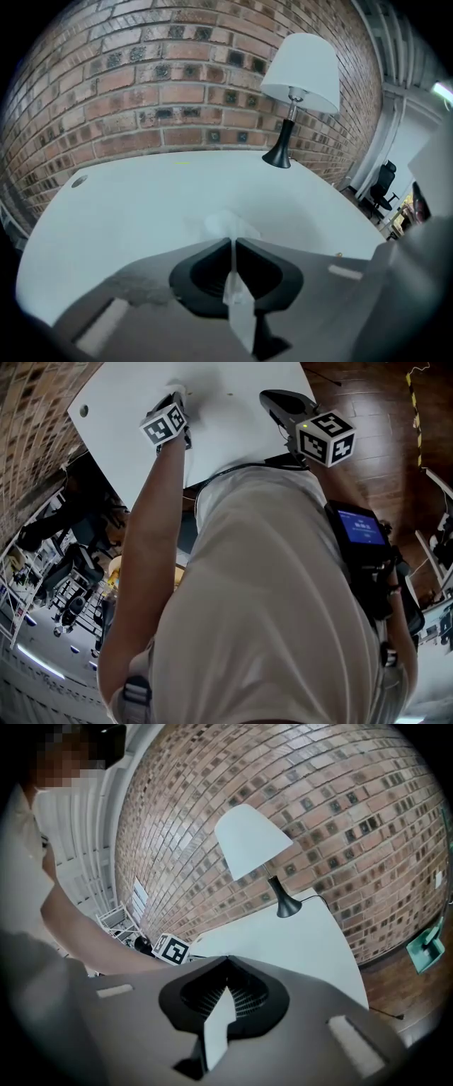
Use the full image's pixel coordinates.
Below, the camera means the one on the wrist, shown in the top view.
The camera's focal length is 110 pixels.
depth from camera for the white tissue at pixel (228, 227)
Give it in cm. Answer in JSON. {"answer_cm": 13.1}
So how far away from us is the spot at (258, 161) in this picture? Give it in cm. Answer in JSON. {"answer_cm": 31.1}
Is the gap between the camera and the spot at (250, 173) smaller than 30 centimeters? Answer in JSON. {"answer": true}
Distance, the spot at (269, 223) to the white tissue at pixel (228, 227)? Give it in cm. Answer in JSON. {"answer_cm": 5.8}
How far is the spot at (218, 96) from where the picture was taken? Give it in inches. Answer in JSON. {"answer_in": 9.8}
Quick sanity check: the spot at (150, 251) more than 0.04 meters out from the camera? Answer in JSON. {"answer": true}
